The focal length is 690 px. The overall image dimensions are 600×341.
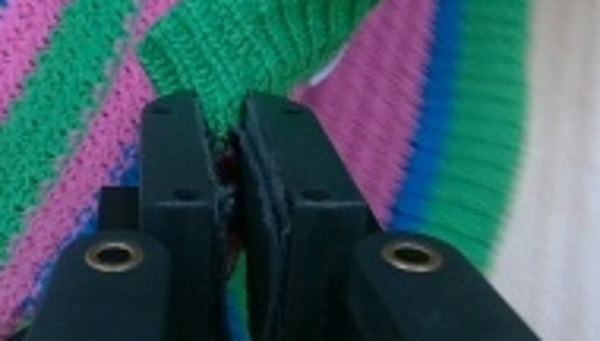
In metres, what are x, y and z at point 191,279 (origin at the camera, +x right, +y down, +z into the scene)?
(-0.013, 0.013, 0.080)

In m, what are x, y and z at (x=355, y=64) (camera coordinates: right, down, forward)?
(0.013, -0.027, 0.178)

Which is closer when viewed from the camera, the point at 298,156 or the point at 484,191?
the point at 298,156

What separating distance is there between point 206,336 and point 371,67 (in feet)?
0.358

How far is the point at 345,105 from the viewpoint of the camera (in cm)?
17.2

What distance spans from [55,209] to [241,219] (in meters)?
0.044

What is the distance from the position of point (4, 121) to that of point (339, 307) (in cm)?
8.5

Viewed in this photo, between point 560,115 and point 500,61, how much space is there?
19 millimetres

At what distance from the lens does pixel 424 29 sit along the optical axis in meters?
0.184

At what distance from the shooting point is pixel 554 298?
0.510 feet

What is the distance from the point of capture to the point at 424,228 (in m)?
0.159

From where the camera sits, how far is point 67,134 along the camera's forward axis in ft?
0.426

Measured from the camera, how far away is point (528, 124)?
17.5cm

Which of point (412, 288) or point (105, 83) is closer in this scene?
point (412, 288)

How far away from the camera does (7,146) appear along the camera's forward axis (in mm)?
128

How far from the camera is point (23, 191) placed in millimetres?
123

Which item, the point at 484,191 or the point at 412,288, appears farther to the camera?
the point at 484,191

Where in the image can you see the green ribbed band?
(292, 4)
